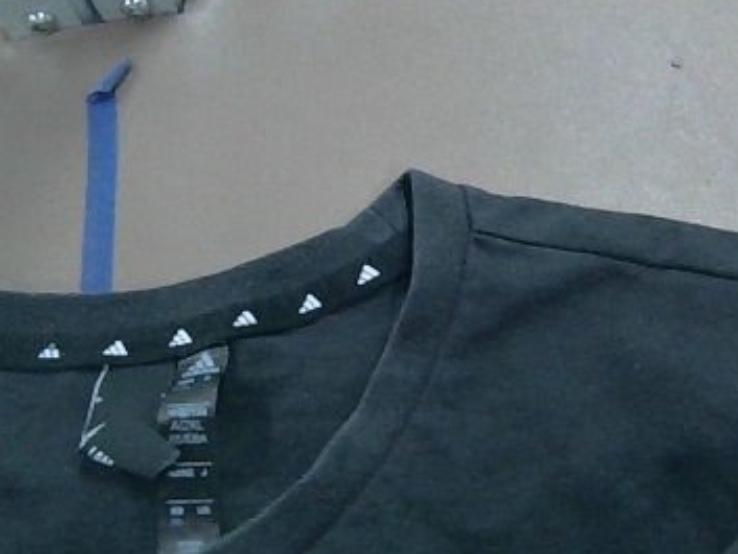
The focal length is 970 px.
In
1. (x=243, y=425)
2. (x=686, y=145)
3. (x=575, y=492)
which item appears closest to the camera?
(x=575, y=492)

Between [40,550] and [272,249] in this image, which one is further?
[272,249]

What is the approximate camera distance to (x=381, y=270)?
279 mm

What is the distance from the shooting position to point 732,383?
0.829 ft

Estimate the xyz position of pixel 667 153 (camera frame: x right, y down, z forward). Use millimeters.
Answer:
(90, -37, 291)

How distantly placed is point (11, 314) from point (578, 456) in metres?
0.17

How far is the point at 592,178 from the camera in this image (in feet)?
0.95

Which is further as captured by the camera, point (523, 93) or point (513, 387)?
point (523, 93)

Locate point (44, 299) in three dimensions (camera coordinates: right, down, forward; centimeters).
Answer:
(-9.5, 0.7, 28.8)

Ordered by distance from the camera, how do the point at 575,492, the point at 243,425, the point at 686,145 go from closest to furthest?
the point at 575,492
the point at 243,425
the point at 686,145

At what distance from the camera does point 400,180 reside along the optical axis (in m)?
0.29

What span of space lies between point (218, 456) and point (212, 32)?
150 millimetres

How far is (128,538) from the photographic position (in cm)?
25.3

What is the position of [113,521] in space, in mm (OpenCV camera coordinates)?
(-68, 65, 255)

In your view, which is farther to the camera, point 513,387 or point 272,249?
point 272,249

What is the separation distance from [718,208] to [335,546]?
14.7 centimetres

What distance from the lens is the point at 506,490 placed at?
9.73 inches

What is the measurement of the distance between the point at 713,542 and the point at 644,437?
0.03 meters

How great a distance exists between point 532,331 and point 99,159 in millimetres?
151

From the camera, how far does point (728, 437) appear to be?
0.25 metres

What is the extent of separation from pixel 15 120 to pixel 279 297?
4.68 inches

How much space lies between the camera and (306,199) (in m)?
0.30

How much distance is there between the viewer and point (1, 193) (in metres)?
0.32
